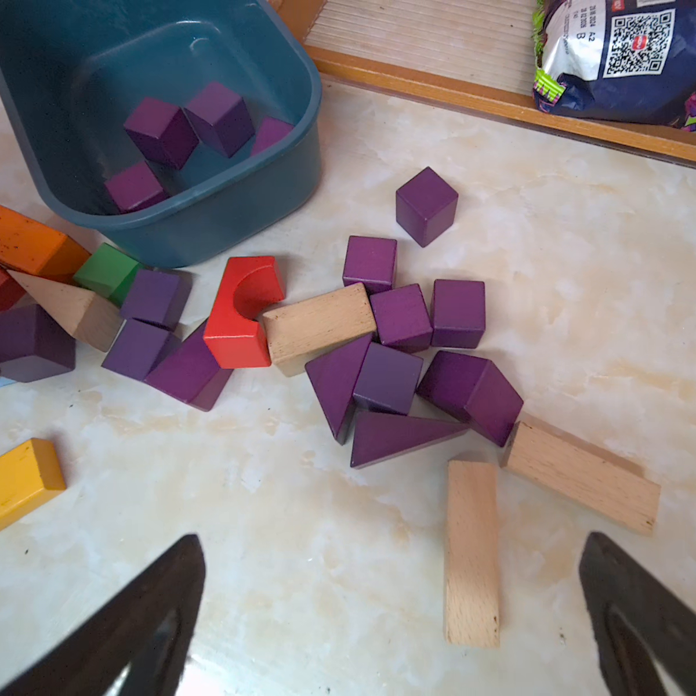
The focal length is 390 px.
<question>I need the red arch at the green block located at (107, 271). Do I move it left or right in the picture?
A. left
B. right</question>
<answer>A</answer>
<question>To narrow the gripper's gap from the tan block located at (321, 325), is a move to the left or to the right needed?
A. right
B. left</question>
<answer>B</answer>
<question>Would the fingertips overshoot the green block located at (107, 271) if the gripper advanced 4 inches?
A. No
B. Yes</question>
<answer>A</answer>
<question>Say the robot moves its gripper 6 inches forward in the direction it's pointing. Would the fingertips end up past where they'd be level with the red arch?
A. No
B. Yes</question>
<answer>B</answer>
